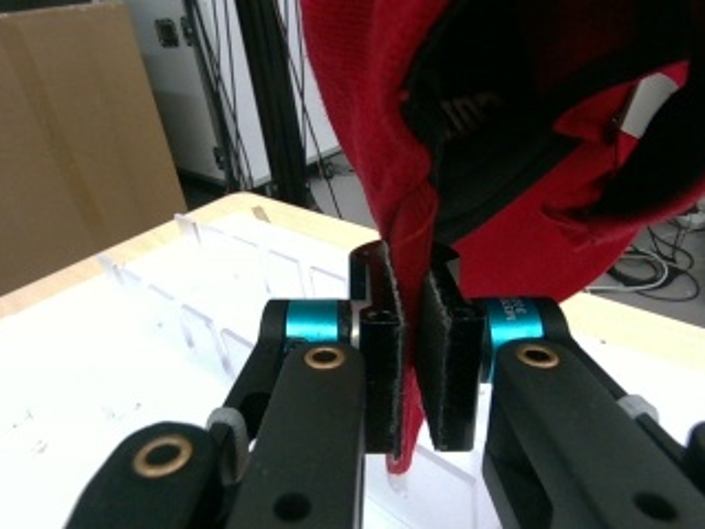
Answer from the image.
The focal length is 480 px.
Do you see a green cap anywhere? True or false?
false

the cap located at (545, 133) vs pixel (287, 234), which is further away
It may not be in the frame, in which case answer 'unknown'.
pixel (287, 234)

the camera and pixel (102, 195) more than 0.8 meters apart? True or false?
true

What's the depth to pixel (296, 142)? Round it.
1.34 meters

